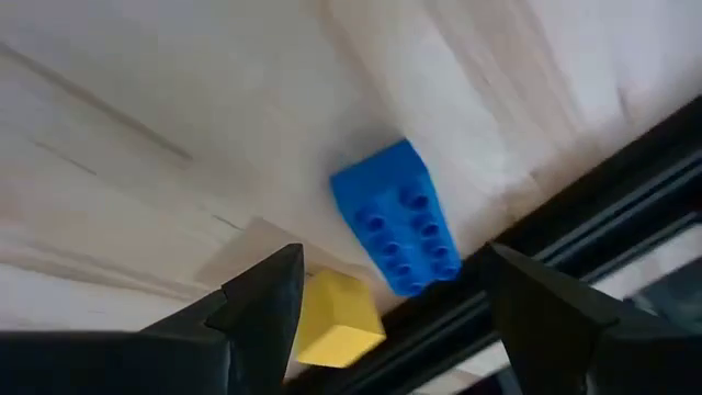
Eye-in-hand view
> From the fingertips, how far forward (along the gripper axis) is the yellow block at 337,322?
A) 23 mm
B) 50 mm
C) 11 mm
A
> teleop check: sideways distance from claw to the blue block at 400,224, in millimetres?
right 5 mm
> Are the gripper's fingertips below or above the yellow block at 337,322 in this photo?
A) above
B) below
A
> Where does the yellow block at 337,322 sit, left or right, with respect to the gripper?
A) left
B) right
A
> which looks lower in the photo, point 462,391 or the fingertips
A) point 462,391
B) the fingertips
A
